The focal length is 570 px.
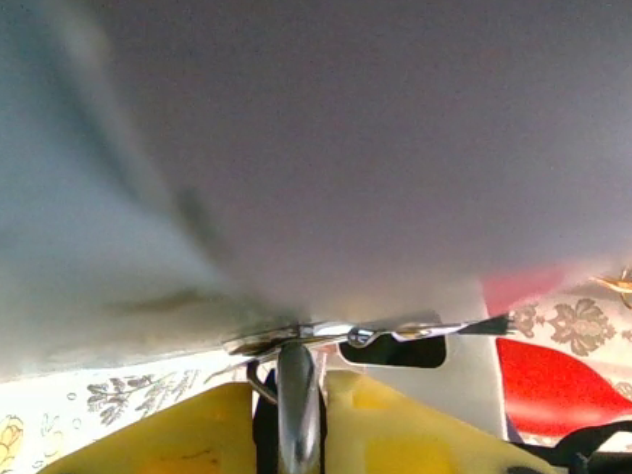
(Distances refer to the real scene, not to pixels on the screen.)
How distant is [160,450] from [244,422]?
1.1cm

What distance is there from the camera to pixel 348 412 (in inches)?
3.19

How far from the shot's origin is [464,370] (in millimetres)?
207

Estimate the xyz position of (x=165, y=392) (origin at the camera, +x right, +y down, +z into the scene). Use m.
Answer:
(-0.068, 0.070, 0.257)

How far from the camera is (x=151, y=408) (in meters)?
0.244

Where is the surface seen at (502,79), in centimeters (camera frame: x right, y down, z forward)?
(1.7, -1.4, 5.1)

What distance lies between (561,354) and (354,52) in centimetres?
55.2

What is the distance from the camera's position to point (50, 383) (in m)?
0.171

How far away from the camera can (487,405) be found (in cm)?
20.8

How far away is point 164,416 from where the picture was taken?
0.256 ft

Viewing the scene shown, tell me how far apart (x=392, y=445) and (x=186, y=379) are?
0.221 meters

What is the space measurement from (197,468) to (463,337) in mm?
154

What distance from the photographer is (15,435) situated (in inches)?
6.25

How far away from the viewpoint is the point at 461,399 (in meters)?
0.208

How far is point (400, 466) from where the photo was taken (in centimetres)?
7.5

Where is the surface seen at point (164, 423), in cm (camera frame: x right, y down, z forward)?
(-2.0, 2.5, 7.6)
